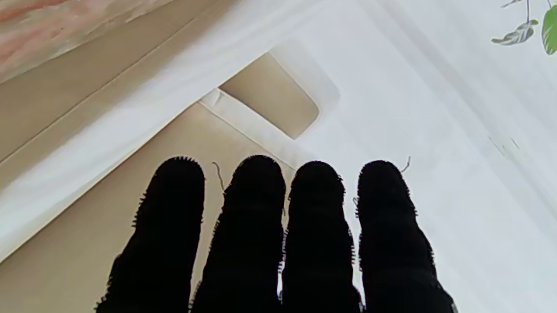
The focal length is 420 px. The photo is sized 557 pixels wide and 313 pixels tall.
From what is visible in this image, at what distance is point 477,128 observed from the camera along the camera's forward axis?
2.376ft

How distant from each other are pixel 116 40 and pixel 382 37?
0.40m

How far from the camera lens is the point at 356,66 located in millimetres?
647

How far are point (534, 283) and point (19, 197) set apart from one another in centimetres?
76.2

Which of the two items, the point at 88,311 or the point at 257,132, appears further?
the point at 257,132

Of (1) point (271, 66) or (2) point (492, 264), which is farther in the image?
(2) point (492, 264)

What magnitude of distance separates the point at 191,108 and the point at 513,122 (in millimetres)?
597

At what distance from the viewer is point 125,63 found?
514 millimetres

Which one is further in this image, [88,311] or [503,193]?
[503,193]

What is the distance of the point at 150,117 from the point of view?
20.36 inches

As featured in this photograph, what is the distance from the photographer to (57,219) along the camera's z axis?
0.47 metres

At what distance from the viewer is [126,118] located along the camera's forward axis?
50.5 cm

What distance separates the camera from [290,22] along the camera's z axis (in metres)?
0.62

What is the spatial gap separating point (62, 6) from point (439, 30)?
60.0 cm

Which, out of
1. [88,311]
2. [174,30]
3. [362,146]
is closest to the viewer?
[88,311]

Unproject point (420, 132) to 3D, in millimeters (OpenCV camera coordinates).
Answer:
(232, -39, 672)

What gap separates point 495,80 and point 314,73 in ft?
1.28

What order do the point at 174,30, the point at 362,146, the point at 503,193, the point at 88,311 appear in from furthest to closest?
the point at 503,193 > the point at 362,146 > the point at 174,30 > the point at 88,311

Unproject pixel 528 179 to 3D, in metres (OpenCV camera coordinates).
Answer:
(0.465, 0.043, 0.748)

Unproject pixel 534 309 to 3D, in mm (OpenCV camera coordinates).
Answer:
(433, 259, 696)

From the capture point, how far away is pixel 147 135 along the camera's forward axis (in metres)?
0.51

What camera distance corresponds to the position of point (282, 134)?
1.912 ft

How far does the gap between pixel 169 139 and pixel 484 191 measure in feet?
1.70
